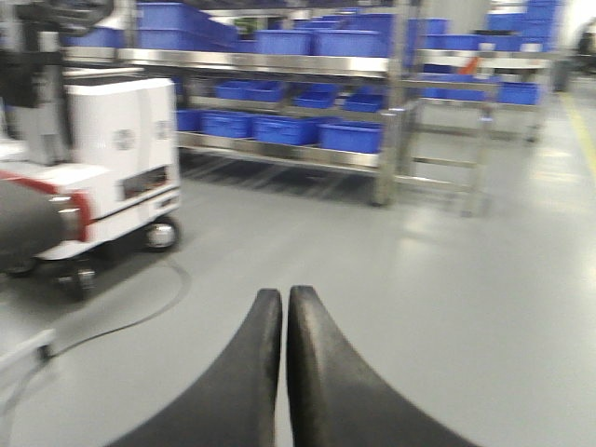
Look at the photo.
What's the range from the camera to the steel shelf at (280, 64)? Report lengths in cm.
282.3 cm.

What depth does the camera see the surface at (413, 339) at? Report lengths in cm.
167.1 cm.

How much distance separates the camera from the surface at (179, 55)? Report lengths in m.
3.131 m.

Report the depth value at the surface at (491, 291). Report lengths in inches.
78.4 in.

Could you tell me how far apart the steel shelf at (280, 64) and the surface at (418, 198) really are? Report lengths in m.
1.251 m.

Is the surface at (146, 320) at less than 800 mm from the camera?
No.

